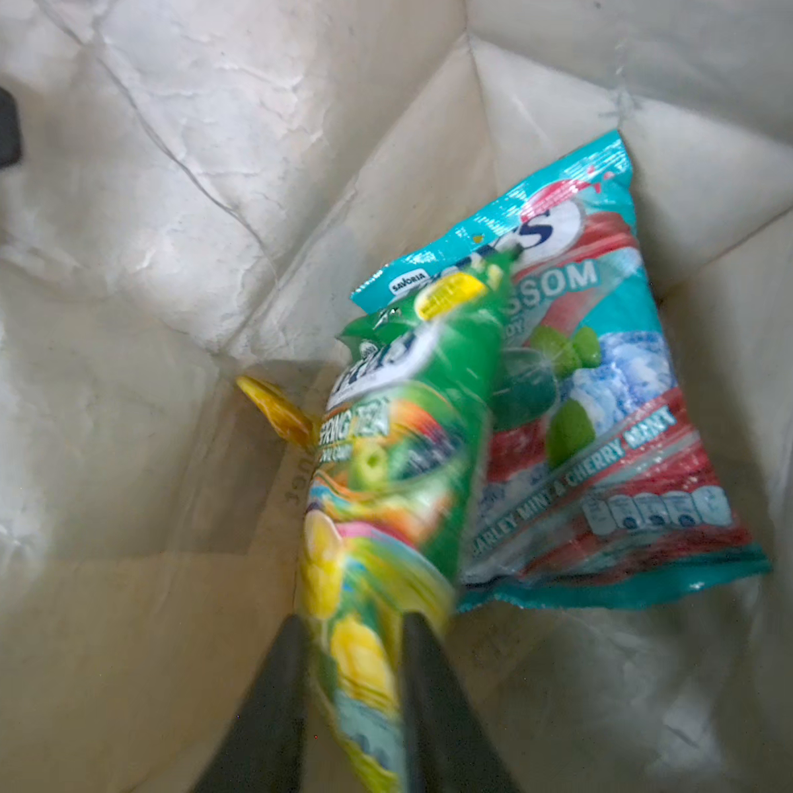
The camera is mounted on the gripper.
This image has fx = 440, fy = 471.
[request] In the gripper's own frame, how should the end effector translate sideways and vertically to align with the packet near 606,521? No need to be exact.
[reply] right 9 centimeters / down 2 centimeters
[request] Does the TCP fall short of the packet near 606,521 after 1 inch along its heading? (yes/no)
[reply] yes
